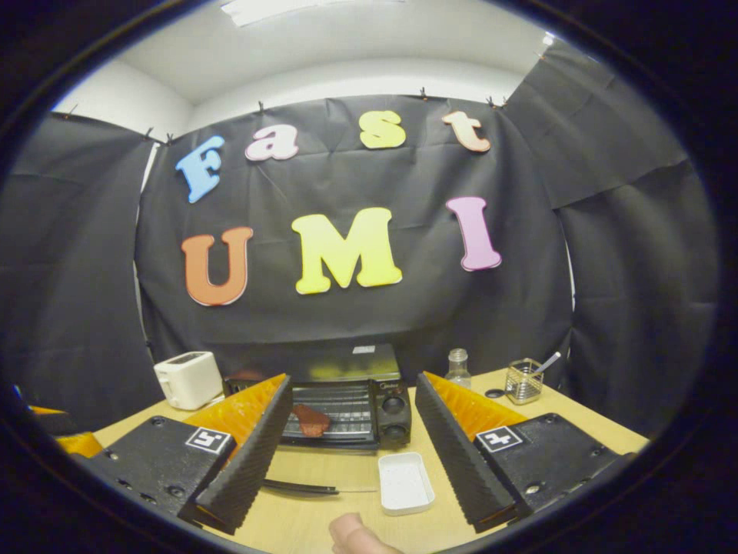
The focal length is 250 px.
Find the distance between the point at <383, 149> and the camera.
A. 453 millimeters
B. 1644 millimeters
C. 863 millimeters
C.
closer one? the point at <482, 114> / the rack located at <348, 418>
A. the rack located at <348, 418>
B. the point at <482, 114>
A.
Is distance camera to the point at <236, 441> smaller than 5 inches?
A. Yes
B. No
A.
